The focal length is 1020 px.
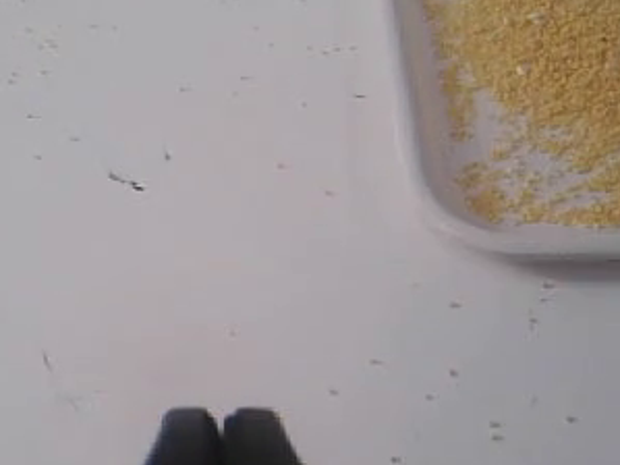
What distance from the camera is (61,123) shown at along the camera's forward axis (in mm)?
337

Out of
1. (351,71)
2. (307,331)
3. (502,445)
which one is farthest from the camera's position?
(351,71)

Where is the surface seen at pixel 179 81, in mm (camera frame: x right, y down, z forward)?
(-45, -52, 351)

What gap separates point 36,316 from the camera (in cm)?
28.3

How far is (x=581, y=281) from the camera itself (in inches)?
11.58

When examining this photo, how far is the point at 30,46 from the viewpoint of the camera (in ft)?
1.197

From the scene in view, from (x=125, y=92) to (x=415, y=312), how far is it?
13.2cm

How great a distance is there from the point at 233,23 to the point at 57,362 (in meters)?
0.156

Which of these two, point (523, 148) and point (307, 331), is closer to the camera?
point (307, 331)

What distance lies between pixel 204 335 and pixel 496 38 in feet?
0.512

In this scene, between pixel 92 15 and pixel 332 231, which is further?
pixel 92 15

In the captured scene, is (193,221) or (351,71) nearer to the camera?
(193,221)

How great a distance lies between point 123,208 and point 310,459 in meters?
0.102

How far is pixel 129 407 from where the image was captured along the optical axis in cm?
26.4

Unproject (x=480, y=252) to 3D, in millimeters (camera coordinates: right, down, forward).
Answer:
(48, 6, 301)

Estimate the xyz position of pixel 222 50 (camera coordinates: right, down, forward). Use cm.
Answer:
(-3.1, -6.5, 36.2)

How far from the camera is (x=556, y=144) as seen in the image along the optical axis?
0.327 metres

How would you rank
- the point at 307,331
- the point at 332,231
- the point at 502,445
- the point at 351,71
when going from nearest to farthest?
the point at 502,445 → the point at 307,331 → the point at 332,231 → the point at 351,71

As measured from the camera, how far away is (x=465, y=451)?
25.7 cm

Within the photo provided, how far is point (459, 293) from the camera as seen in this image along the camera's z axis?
29.0 centimetres

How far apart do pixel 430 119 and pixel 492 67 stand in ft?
0.111

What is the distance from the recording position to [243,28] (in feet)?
1.220

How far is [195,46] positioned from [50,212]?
0.091 meters
